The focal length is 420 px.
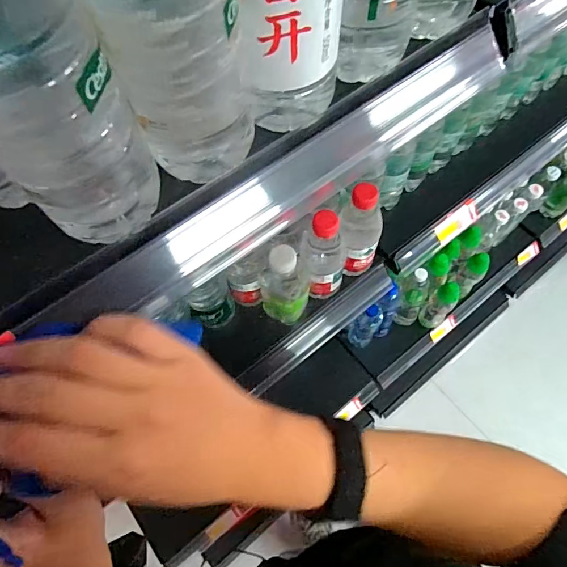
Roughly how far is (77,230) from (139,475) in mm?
127

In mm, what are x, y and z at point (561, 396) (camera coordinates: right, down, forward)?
(1176, 477, 1786)

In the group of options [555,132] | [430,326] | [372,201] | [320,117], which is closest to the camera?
[320,117]

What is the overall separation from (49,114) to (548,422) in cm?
212.7

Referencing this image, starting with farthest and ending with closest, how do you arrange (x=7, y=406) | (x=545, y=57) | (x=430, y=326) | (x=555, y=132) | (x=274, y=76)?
(x=430, y=326)
(x=555, y=132)
(x=545, y=57)
(x=274, y=76)
(x=7, y=406)

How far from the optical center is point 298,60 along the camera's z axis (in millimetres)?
218

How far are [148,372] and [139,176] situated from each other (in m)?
0.106

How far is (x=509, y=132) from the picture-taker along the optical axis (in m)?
0.780

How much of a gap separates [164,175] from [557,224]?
140.5 cm

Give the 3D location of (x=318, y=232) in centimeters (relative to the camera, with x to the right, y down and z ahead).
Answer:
(4.2, -6.1, 50.2)

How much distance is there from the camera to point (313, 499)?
0.261m

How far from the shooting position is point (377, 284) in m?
0.673

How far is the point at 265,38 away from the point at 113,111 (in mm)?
83

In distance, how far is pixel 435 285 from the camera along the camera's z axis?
1057mm

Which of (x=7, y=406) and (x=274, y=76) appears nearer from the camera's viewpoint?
(x=7, y=406)

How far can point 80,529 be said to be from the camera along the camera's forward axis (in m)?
0.272

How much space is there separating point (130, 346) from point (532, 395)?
2.026 m

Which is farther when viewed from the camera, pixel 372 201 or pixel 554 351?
pixel 554 351

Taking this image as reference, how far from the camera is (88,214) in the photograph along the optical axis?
0.725 ft

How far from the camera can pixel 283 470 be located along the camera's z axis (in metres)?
0.259

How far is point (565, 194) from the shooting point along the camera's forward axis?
1.218 metres

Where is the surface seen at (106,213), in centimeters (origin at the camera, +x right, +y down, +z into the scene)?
(-9.5, -3.8, 22.7)
